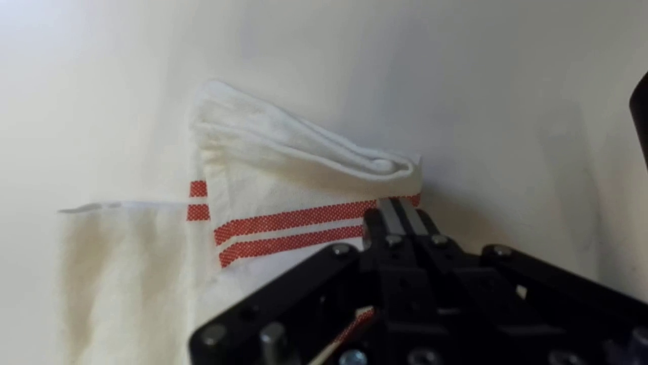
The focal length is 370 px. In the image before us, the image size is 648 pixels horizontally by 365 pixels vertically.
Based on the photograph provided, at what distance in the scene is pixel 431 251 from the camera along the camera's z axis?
12.3 centimetres

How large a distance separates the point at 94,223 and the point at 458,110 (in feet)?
0.761

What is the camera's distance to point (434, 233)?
0.139 meters

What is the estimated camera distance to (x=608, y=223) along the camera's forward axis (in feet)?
0.842

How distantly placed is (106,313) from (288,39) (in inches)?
7.74

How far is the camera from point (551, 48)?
244mm

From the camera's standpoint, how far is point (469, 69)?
24.1 centimetres

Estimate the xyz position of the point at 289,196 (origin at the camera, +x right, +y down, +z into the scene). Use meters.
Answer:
(-0.021, 0.008, 0.226)

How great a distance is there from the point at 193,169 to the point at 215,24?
0.089 meters

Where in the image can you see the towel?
[283,189]

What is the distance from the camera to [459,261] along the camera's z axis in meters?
0.118

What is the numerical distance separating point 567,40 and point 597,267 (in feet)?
0.512

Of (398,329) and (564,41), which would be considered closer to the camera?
(398,329)

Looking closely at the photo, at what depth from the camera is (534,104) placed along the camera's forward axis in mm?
246

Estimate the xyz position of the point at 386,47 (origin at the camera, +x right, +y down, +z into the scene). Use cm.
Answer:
(3.9, -8.6, 23.6)

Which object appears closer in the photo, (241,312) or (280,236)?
(241,312)

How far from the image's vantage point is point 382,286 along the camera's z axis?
0.322ft

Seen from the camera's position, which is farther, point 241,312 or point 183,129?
point 183,129
